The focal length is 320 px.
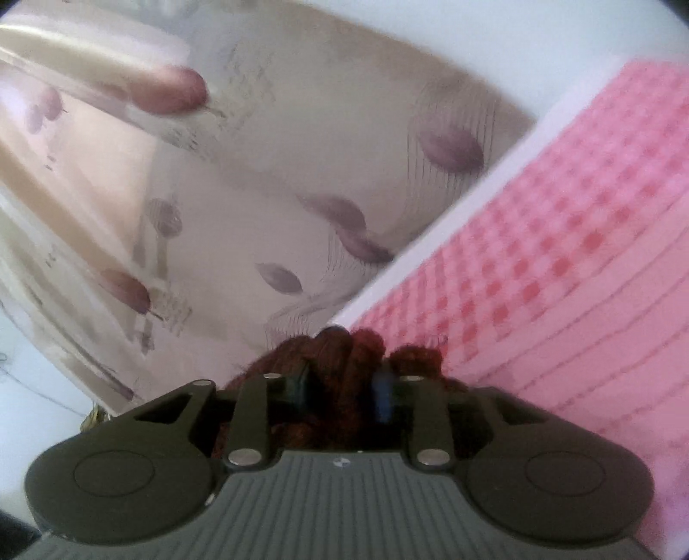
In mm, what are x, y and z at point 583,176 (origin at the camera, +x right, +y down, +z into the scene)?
(167, -80, 169)

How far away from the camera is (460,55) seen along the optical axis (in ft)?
0.794

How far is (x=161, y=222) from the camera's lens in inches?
18.40

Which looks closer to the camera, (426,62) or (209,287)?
(426,62)

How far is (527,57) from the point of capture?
0.221 meters

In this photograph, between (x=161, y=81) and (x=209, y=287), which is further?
(x=209, y=287)

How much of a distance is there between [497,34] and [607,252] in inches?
9.96

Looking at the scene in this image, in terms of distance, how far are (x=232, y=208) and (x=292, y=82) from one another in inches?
7.82

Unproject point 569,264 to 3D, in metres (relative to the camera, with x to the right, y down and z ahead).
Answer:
(0.127, -0.015, 0.149)

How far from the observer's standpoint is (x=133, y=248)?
516mm

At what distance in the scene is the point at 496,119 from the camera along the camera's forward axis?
27.2 centimetres

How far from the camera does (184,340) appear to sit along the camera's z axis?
2.094ft

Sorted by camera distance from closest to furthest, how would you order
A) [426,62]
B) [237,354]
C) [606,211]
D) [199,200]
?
[606,211], [426,62], [199,200], [237,354]

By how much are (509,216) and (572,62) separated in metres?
0.205

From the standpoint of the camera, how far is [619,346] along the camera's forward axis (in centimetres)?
9.6

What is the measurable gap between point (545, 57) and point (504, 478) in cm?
36.4

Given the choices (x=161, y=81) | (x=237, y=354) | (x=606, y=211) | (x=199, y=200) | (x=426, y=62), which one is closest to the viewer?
(x=606, y=211)

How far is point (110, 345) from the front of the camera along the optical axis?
73.9 cm

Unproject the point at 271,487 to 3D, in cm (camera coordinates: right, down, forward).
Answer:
(-1.3, 3.4, 4.9)

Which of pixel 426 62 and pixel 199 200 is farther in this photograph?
pixel 199 200

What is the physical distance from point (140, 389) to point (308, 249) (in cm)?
77.0

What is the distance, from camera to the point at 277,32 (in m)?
0.260

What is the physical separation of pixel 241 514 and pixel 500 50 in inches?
14.80
